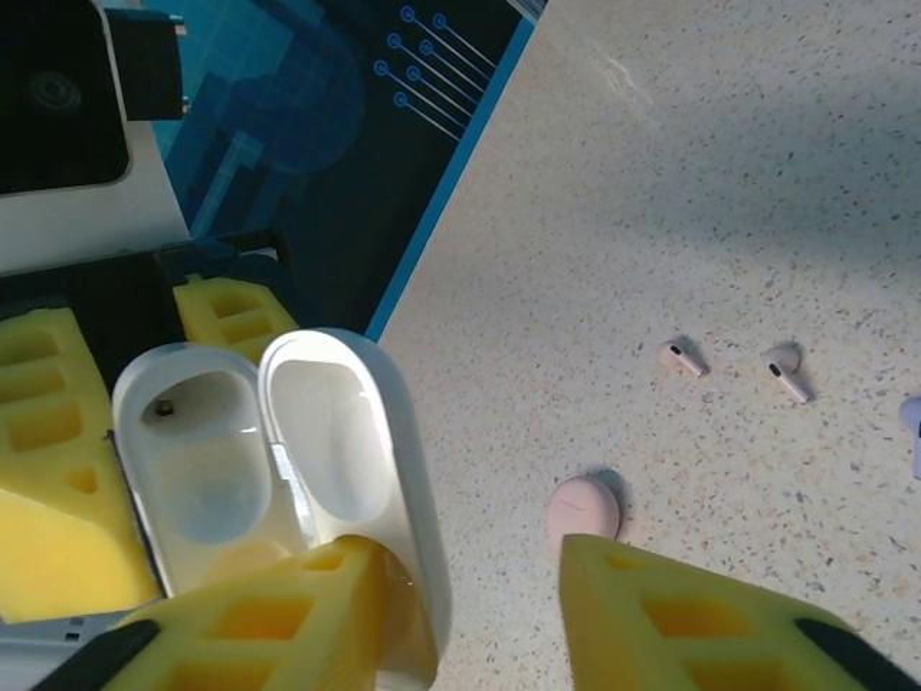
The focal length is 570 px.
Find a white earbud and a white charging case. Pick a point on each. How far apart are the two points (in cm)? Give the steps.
White earbud: pixel (782, 359), depth ≈ 28.4 cm
White charging case: pixel (251, 464), depth ≈ 9.6 cm
Difference in the image plane ≈ 19.9 cm
Depth difference = 28.4 − 9.6 = 18.8 cm
Straight-line distance = √(difference in the image plane² + depth difference²) = √(19.9² + 18.8²) = 27.4 cm
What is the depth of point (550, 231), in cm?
50.1
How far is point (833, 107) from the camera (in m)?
0.32
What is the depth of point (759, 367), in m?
0.30
